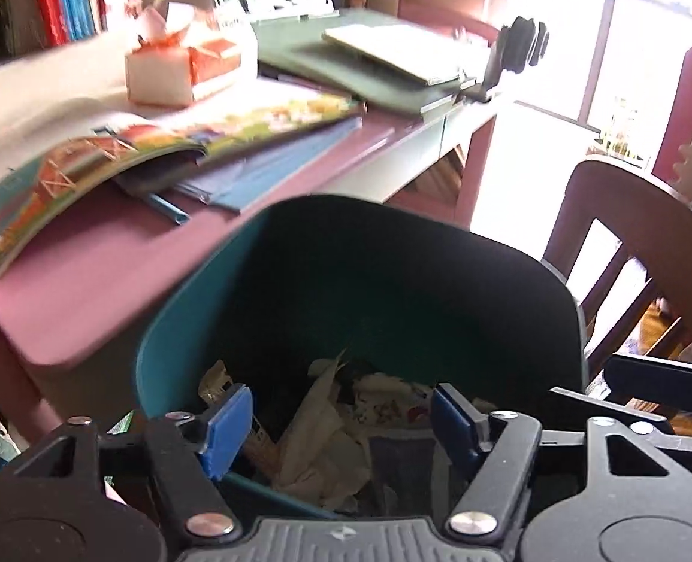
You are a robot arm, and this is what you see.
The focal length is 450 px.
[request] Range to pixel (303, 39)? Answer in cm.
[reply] 58.5 cm
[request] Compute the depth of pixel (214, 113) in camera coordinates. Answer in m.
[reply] 0.382 m
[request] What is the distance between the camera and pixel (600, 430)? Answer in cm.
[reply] 8.1 cm
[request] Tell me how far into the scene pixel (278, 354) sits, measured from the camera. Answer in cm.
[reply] 36.3 cm
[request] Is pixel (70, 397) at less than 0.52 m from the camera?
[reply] yes
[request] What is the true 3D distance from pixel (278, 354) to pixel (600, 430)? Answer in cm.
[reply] 30.4 cm
